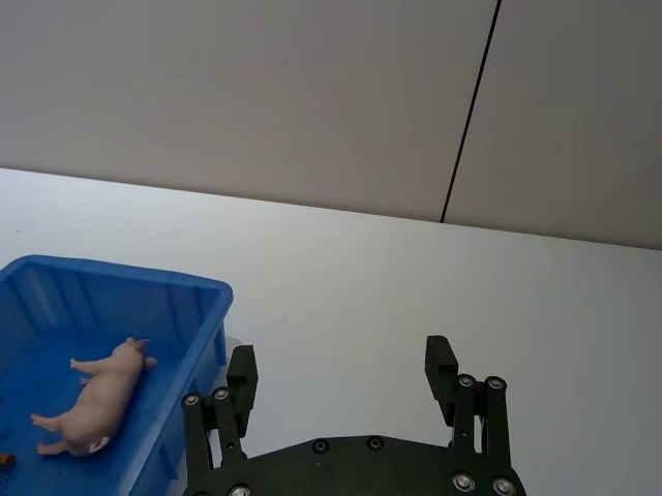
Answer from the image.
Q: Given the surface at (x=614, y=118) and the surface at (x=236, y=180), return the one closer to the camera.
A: surface at (x=614, y=118)
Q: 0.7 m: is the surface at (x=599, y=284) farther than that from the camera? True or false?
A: false
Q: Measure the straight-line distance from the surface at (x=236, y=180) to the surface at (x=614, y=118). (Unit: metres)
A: 0.464
